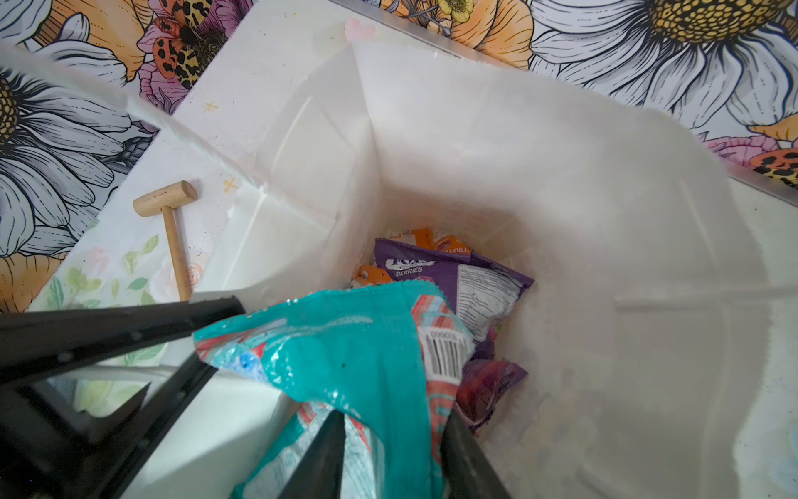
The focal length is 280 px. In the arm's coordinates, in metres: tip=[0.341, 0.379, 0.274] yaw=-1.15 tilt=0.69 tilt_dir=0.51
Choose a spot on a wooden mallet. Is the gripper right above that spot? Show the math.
Wooden mallet: at (171, 225)
Where the gripper would land: (387, 425)
Offset right in the picture ~ -0.318 m
Offset up in the picture ~ 0.166 m
Picture right, in the arm's axes = (cos(yaw), sin(yaw)) = (cos(-1.15), sin(-1.15)) = (0.408, -0.913)
Picture up, in the arm's axes = (-sin(yaw), cos(yaw)) = (0.913, 0.408)
Move = offset right * picture right + offset up * picture up = -0.318 * (0.408, -0.913) + 0.166 * (0.913, 0.408) = (0.022, 0.358) m
Target = tip + move = (0.341, 0.379) + (0.022, 0.358) = (0.363, 0.737) m
Distance to move = sqrt(0.022**2 + 0.358**2) = 0.359 m
Lined up (within 0.02 m)? 0.359 >= 0.02, so no
